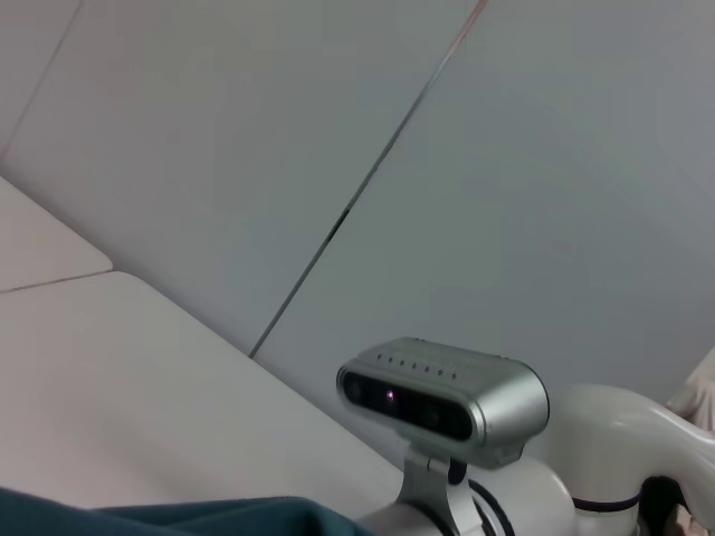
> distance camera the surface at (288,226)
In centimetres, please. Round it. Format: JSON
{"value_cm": 76}
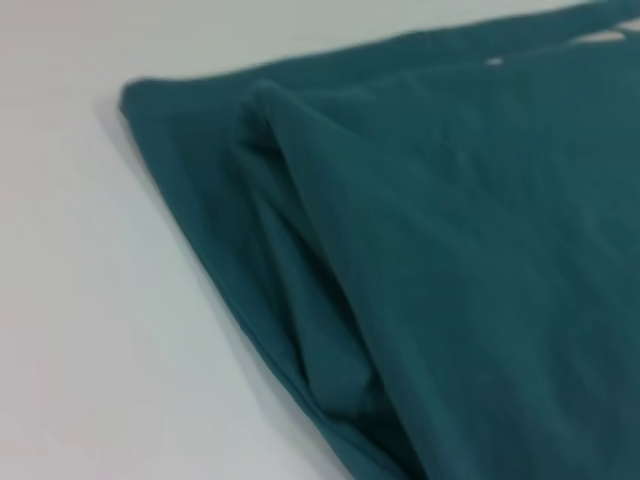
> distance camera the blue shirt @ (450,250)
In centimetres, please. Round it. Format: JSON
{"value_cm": 27}
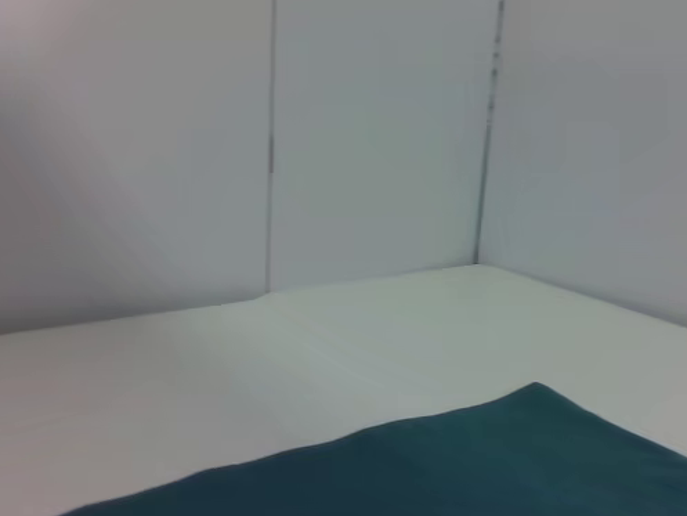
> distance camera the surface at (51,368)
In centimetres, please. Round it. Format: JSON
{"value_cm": 80}
